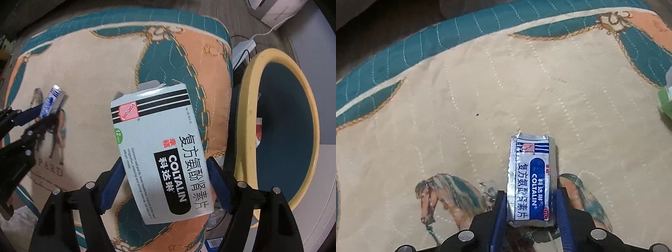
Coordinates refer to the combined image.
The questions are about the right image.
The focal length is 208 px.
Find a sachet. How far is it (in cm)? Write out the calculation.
Pixel: (532, 182)
Endpoints: (530, 224), (535, 136)
Size in pixels = √((535 − 530)² + (224 − 136)²) = 88 px
Physical size ≈ 5.3 cm
Distance = focal length × physical size ÷ size in pixels = 208 × 5.3 ÷ 88 = 12.5 cm
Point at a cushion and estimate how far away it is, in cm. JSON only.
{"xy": [432, 98], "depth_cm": 14.7}
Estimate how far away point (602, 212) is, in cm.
12.8
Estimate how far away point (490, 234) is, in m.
0.078
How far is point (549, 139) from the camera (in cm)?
12.8
